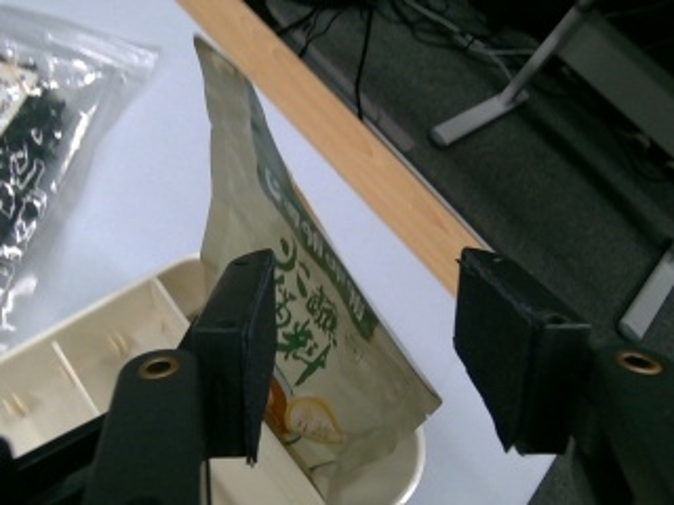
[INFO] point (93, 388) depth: 9.0 inches
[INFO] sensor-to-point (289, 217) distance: 6.3 inches
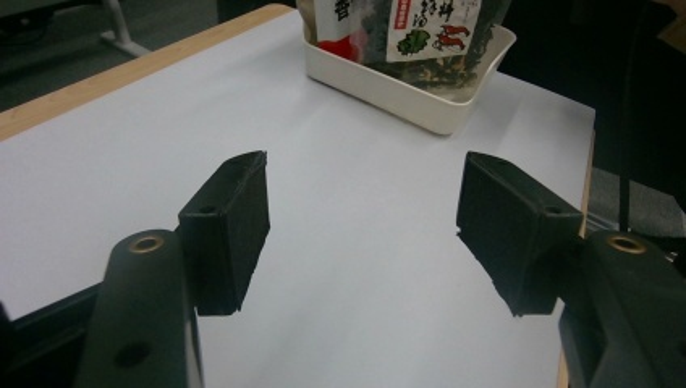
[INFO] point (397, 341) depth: 9.8 inches
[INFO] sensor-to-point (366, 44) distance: 15.4 inches
